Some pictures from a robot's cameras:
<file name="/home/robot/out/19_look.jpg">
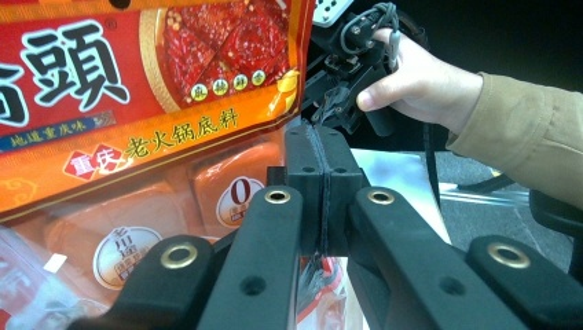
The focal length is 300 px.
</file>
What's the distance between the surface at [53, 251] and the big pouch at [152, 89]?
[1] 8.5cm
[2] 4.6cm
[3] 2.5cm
1
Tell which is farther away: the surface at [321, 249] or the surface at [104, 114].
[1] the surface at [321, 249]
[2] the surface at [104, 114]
2
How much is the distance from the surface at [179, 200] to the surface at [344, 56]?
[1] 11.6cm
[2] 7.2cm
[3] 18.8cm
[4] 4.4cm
3
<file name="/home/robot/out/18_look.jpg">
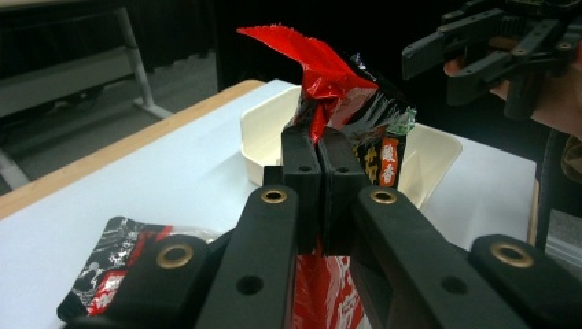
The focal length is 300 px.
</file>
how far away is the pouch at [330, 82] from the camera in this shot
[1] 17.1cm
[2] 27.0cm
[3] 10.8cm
3
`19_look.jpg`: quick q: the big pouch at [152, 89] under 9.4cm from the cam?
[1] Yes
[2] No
2
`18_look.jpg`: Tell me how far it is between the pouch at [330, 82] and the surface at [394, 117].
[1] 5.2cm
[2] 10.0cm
1
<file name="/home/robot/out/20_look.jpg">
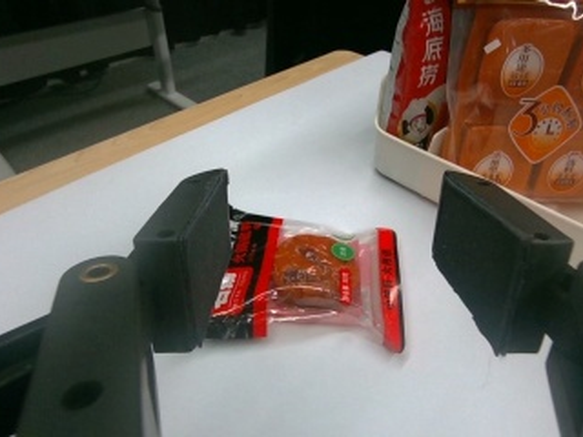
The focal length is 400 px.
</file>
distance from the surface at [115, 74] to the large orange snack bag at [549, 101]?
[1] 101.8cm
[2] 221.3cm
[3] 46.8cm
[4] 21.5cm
2
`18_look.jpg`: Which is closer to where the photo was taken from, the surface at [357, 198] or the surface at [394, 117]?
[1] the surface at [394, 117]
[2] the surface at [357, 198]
2
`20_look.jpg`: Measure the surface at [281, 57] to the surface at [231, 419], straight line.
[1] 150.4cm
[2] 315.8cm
1
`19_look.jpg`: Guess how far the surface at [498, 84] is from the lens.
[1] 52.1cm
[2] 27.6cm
2
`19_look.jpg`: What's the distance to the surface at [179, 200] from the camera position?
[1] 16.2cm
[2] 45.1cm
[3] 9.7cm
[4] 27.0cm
1
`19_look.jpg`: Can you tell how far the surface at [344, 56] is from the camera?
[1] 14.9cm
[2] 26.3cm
2
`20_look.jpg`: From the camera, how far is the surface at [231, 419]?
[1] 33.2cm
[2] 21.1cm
2
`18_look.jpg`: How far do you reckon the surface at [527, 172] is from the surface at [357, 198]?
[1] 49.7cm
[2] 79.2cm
1
